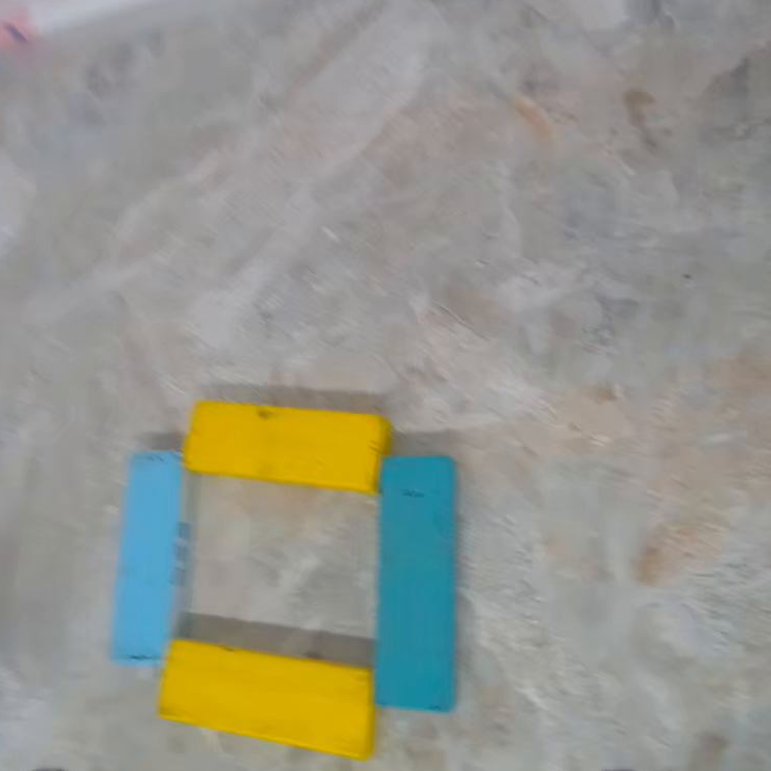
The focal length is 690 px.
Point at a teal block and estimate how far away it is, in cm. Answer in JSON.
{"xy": [420, 480], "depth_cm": 27.6}
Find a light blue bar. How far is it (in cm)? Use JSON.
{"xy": [152, 506], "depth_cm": 31.2}
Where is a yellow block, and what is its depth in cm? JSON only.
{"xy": [283, 700], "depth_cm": 27.2}
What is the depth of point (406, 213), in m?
0.32
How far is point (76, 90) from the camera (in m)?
0.41
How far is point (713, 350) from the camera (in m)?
0.27
